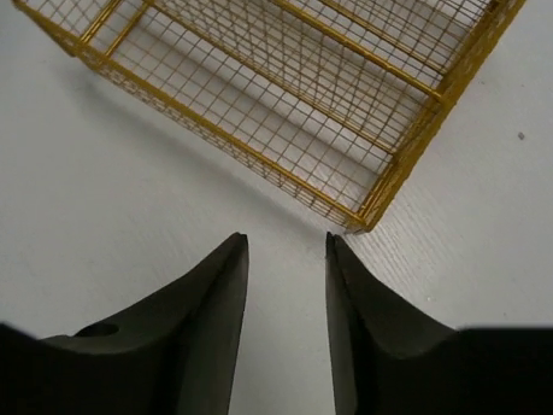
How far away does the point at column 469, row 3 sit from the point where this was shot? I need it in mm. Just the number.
396
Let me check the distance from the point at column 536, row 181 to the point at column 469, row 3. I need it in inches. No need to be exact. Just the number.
7
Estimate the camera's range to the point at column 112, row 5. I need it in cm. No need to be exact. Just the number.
37
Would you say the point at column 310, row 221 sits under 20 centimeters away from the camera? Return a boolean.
false
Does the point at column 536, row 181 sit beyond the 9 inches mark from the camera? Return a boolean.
true
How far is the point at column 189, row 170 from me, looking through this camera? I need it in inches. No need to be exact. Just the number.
15
